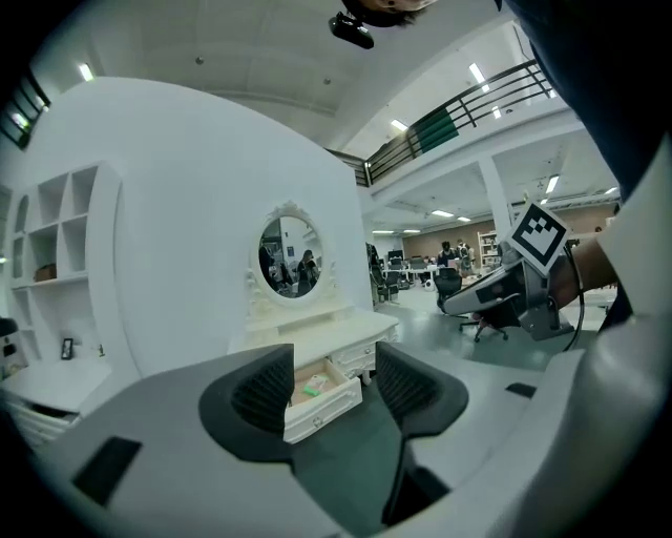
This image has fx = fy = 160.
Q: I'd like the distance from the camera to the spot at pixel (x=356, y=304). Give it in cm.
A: about 130.6 centimetres
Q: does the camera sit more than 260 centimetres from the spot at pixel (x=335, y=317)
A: no
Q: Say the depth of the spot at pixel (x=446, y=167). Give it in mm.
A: about 1946 millimetres
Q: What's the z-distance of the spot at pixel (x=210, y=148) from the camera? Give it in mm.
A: about 751 millimetres
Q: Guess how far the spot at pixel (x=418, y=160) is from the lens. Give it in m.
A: about 2.307 metres
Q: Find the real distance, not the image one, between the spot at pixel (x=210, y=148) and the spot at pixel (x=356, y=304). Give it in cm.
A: about 159.9 centimetres
